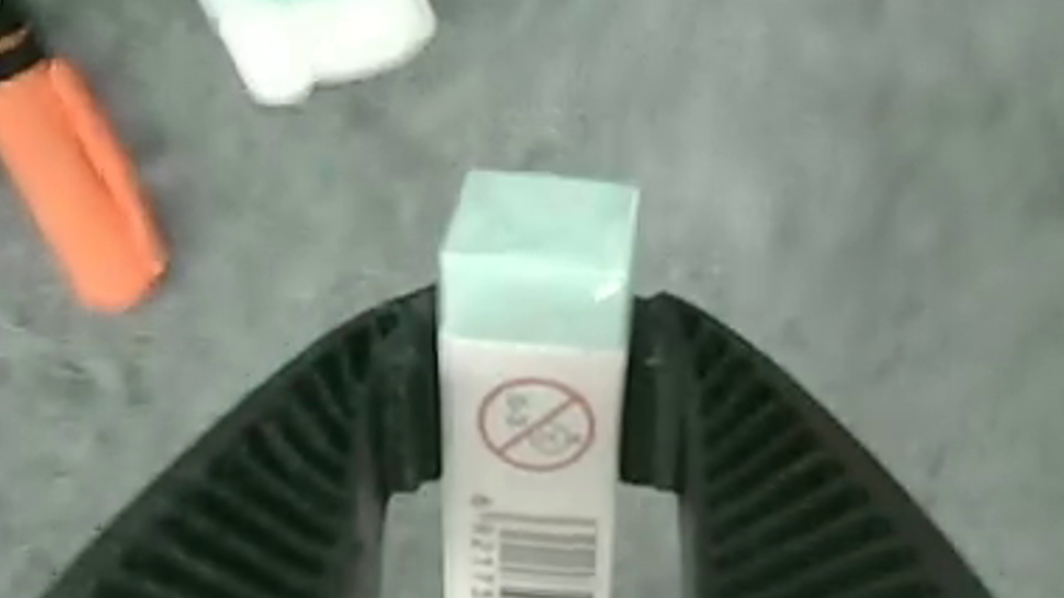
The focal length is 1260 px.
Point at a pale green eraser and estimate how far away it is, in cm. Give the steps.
Location: (534, 254)
Edge pixels: (441, 253), (629, 267)
Span in the image = sqrt((629 - 441)**2 + (267 - 253)**2) = 189 px
Real span ~ 1.7 cm
Depth = focal length * real span / span in the image = 1260 * 1.7 / 189 = 11.3 cm
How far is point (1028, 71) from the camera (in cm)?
19.7
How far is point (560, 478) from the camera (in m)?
0.125
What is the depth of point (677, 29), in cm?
19.2
